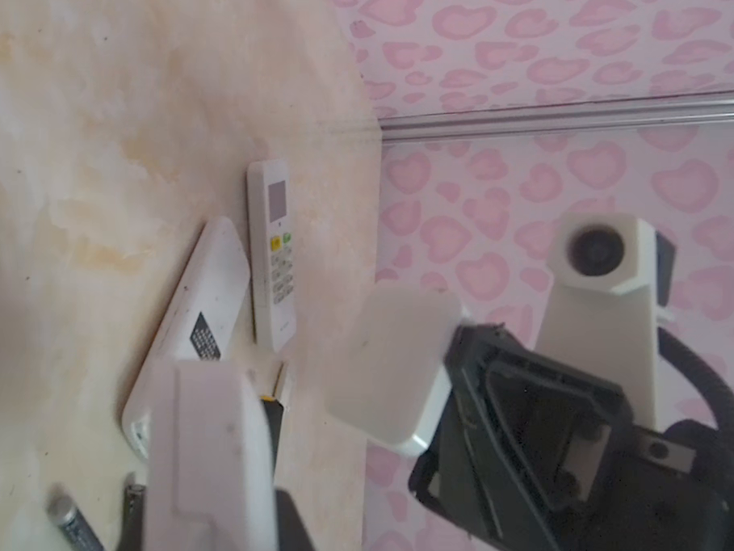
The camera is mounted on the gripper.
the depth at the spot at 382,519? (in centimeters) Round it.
88 cm from the camera.
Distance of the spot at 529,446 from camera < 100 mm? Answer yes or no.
No.
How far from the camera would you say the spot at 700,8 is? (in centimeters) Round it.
Depth: 71 cm.
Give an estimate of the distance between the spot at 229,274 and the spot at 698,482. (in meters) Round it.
Roughly 0.21 m.
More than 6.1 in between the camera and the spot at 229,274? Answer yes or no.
Yes.
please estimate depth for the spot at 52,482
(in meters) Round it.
Maybe 0.20 m.
